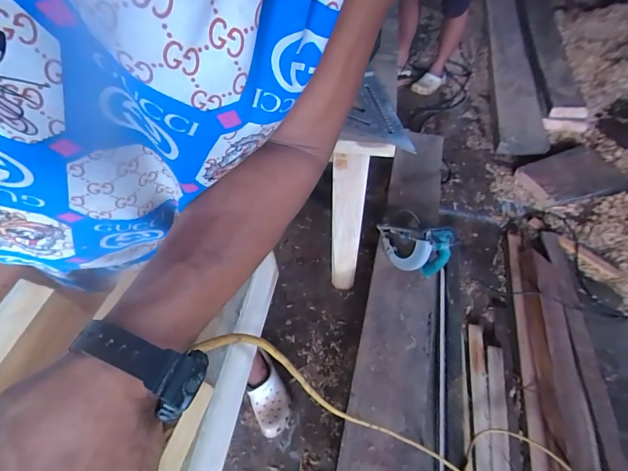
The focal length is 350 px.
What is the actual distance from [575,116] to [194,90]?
98.21 inches

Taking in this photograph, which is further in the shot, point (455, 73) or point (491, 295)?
point (455, 73)

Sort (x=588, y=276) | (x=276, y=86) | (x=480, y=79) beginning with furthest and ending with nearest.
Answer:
(x=480, y=79), (x=588, y=276), (x=276, y=86)

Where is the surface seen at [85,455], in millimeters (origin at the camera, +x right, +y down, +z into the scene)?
(-116, 112, 179)

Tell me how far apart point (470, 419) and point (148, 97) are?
126.3 centimetres

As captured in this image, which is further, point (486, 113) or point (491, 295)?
point (486, 113)

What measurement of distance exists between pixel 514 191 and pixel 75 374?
1913 millimetres

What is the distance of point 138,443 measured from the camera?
8.02 inches

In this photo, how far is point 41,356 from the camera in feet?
1.154

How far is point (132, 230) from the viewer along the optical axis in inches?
12.52

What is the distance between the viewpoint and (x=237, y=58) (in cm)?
17.8

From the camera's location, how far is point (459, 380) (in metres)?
1.149

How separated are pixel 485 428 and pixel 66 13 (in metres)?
1.325

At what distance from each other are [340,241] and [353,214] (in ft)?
0.454

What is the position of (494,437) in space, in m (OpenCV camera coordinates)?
(0.544, 0.610, 1.060)

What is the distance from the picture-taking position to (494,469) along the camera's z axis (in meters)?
1.009

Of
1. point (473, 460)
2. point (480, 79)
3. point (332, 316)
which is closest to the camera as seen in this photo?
point (473, 460)

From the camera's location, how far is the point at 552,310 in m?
1.362

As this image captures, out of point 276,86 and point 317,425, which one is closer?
point 276,86

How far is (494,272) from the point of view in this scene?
1.452 meters

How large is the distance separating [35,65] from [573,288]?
5.686 feet

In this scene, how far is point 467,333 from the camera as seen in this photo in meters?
1.250

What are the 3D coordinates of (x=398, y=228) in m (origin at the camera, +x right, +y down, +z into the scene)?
(0.282, -0.023, 1.176)
